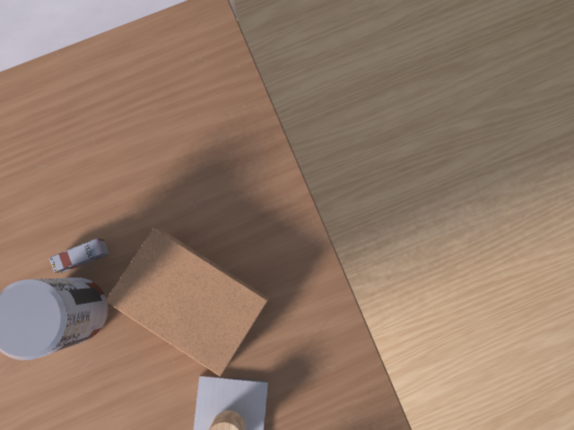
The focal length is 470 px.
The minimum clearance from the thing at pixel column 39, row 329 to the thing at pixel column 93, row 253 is 1cm.
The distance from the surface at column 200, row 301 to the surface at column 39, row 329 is 15cm.
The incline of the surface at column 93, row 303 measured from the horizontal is 90°.
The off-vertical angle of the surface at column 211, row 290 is 90°.
